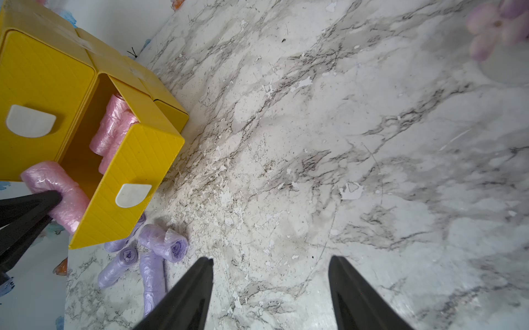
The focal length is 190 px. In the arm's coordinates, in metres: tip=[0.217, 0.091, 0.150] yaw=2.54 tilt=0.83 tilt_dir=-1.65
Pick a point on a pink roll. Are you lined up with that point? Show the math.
Pink roll: pixel (52, 173)
Going straight down, the gripper lands at: (325, 235)
Gap right in the picture ≈ -0.299 m
Gap up in the picture ≈ 0.066 m
Picture right, in the arm's axes = (cos(yaw), sin(yaw)) = (cos(2.54), sin(2.54)) = (-0.824, 0.566)
Picture up, in the arm's axes = (-sin(yaw), cos(yaw)) = (-0.566, -0.824)
Move = gap right · picture right + gap up · picture up = -0.299 · (-0.824, 0.566) + 0.066 · (-0.566, -0.824) = (0.209, -0.224) m
Target = tip + move = (0.217, 0.091) + (0.209, -0.224) = (0.426, -0.133) m
Distance to move = √(0.209² + (-0.224)²) = 0.306 m
Lined up (within 0.02 m)? 0.306 ≥ 0.02, so no
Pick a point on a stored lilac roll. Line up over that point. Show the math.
Stored lilac roll: pixel (125, 259)
Going straight down, the gripper lands at: (325, 235)
Gap right in the picture ≈ -0.388 m
Gap up in the picture ≈ -0.066 m
Picture right, in the arm's axes = (cos(yaw), sin(yaw)) = (cos(2.54), sin(2.54)) = (-0.824, 0.566)
Picture up, in the arm's axes = (-sin(yaw), cos(yaw)) = (-0.566, -0.824)
Move = gap right · picture right + gap up · picture up = -0.388 · (-0.824, 0.566) + (-0.066) · (-0.566, -0.824) = (0.357, -0.165) m
Target = tip + move = (0.217, 0.091) + (0.357, -0.165) = (0.574, -0.074) m
Distance to move = √(0.357² + (-0.165)²) = 0.393 m
Already lined up (within 0.02 m)? 0.393 ≥ 0.02, so no
